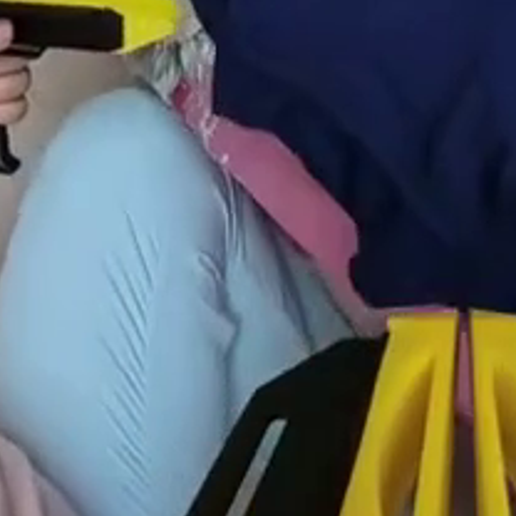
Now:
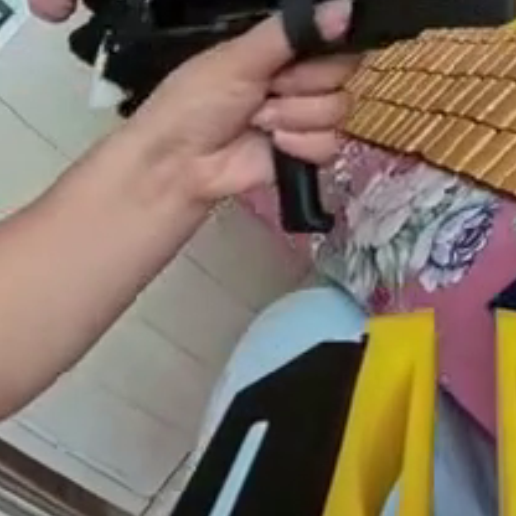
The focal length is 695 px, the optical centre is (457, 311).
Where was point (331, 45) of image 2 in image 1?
moved
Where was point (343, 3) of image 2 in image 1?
moved
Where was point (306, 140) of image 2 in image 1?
moved
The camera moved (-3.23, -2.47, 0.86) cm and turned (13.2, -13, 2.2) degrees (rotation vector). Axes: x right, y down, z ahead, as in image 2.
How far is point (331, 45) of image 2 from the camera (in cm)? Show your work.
In image 1: it moved, so can't triangulate
Depth by eye ≈ 28.5 cm
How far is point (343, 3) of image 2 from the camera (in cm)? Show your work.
In image 1: it moved, so can't triangulate
Depth by eye ≈ 27.4 cm
